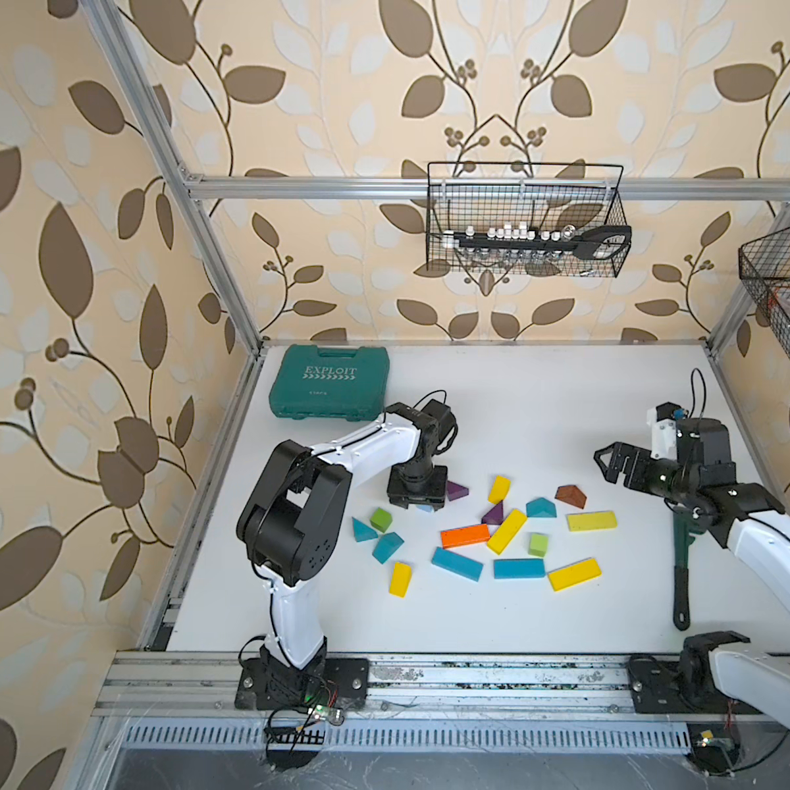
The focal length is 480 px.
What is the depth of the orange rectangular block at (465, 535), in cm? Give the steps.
True size ≈ 9.2 cm
Endpoints: (441, 539), (489, 531)
Size in the image = √((489 − 441)² + (539 − 531)²) = 49 px
Distance = focal length × true size ÷ size in the image = 480 × 9.2 ÷ 49 = 90.1 cm
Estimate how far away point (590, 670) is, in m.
0.775
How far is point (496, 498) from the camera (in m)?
0.953
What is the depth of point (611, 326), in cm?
122.6
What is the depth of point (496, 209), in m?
0.957
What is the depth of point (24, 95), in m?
0.620
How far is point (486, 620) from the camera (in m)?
0.871
